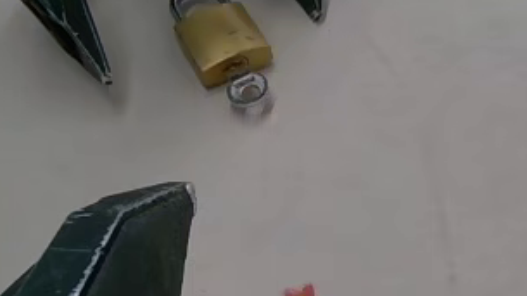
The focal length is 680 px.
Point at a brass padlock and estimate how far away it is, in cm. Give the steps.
Location: (220, 38)
Opposite edges: (183, 50), (248, 13)
Apparent size = √((248 − 183)² + (50 − 13)²) = 75 px
Physical size ≈ 2.4 cm
Distance from the camera = focal length × physical size ÷ apparent size = 680 × 2.4 ÷ 75 = 21.8 cm
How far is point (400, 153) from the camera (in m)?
0.202
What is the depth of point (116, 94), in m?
0.211
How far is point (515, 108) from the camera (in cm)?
21.4
